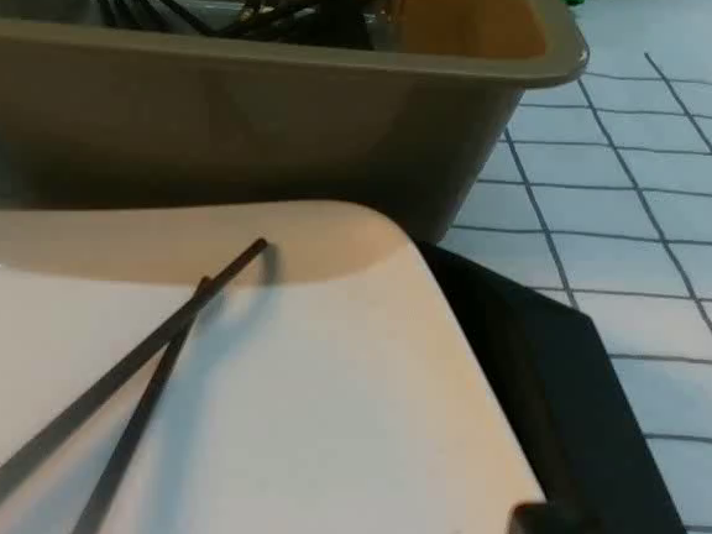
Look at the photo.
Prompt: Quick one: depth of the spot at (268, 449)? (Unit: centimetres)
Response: 32.3 centimetres.

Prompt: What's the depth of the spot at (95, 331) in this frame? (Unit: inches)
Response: 14.0 inches.

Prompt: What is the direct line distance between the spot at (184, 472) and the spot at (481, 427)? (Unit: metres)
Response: 0.089 metres.

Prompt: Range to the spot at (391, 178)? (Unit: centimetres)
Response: 40.8 centimetres.

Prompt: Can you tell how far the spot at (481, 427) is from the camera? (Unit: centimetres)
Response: 33.6 centimetres.

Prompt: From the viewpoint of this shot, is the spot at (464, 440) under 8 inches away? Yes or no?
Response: No.

